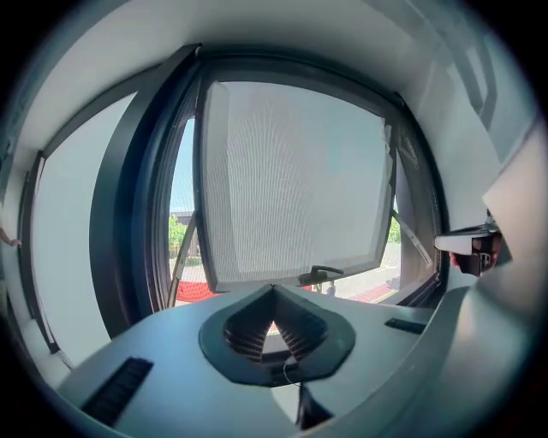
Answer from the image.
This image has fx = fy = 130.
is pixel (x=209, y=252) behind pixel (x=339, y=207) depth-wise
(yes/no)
no

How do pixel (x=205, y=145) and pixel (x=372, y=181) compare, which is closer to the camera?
pixel (x=205, y=145)

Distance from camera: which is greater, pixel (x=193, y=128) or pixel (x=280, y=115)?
pixel (x=280, y=115)

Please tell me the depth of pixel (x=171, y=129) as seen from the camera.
about 18.9 cm

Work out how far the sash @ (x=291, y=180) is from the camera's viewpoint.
about 42.3 cm

